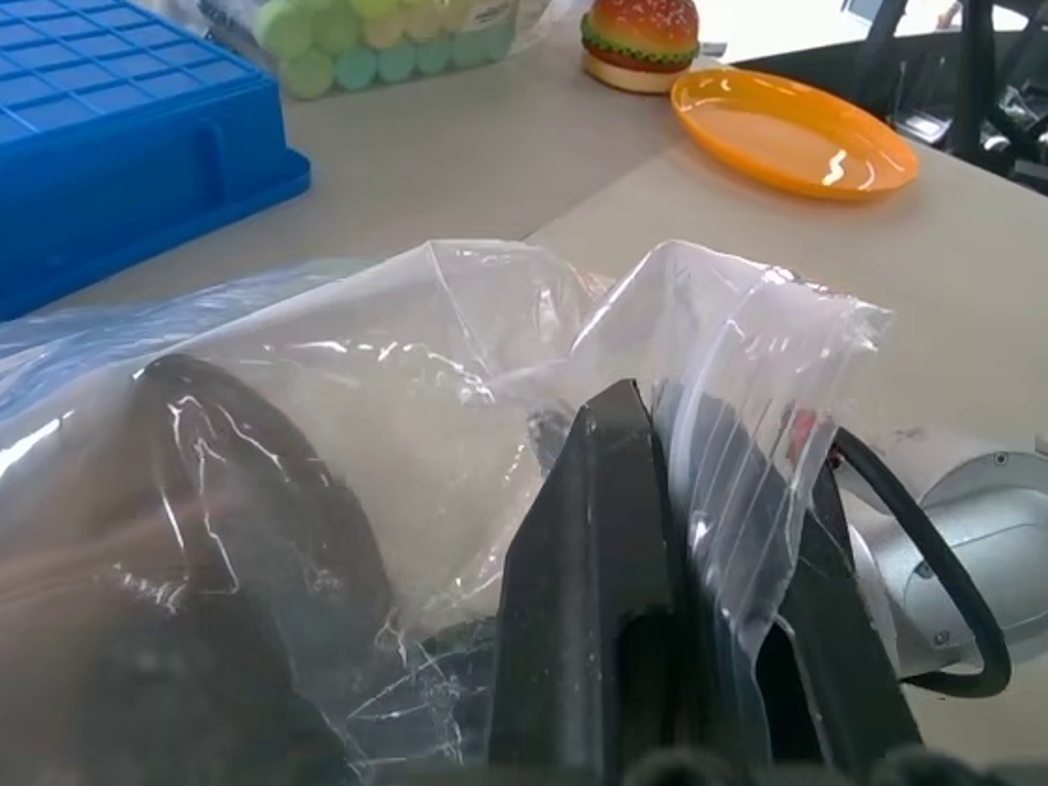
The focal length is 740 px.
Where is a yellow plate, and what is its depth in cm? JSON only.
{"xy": [786, 133], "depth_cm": 56.7}
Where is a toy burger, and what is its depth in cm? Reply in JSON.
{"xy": [642, 21], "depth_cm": 55.2}
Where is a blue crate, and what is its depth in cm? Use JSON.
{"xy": [139, 139], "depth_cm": 30.3}
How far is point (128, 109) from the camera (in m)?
0.30
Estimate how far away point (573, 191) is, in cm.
44.9
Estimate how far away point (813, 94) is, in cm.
58.3
